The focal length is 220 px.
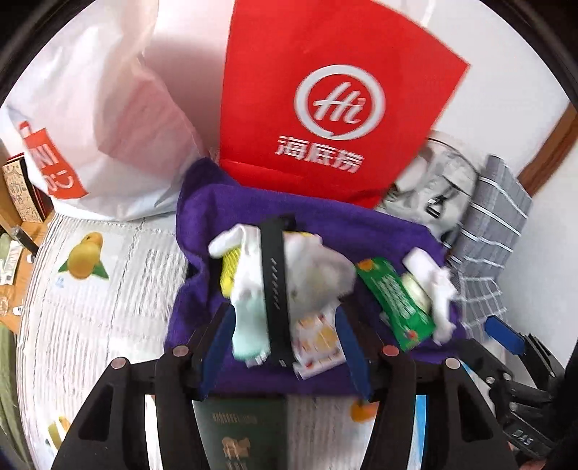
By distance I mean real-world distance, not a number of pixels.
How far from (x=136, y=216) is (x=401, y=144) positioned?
1.022 feet

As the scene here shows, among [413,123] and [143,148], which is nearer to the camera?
[143,148]

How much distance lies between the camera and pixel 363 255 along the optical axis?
28.4 centimetres

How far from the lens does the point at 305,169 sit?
9.77 inches

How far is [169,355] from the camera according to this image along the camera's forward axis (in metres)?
0.069

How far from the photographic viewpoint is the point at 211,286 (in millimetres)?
210

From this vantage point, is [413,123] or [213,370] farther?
[413,123]

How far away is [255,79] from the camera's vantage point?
154mm

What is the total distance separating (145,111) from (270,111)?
0.118m

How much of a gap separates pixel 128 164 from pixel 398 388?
8.94 inches

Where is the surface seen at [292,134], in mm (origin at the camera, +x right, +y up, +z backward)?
(7, 120, -207)

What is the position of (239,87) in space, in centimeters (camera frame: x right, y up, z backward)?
(-4.3, 15.2, -16.2)

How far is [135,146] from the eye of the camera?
0.142m

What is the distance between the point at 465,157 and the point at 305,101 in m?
0.243

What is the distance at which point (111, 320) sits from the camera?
0.563 feet

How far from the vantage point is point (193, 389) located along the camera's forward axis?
2.36 inches

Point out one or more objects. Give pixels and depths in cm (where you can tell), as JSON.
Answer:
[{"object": "black strap", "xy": [276, 282], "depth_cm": 18.1}, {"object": "red paper bag", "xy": [325, 101], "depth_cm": 17.1}, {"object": "fruit-print sheet", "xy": [90, 289]}, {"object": "patterned packet", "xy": [318, 340], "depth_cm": 19.1}, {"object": "purple towel", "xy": [325, 224], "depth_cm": 28.3}, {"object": "white plastic bag", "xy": [101, 109]}]

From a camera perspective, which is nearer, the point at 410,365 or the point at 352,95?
the point at 410,365
